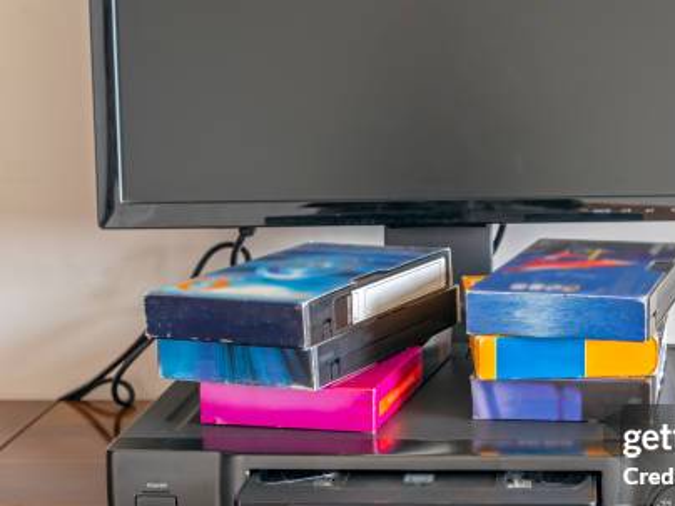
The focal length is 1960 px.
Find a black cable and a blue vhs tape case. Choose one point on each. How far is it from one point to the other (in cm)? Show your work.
Black cable: at (146, 341), depth ≈ 151.8 cm
Blue vhs tape case: at (296, 294), depth ≈ 110.0 cm
Gap across the image ≈ 16.5 cm
Depth gap = 151.8 − 110.0 = 41.8 cm
Total distance = √(gap across the image² + depth gap²) = √(16.5² + 41.8²) = 44.9 cm
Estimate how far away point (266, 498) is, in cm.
109.1
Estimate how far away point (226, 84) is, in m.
1.329
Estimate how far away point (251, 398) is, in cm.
114.7
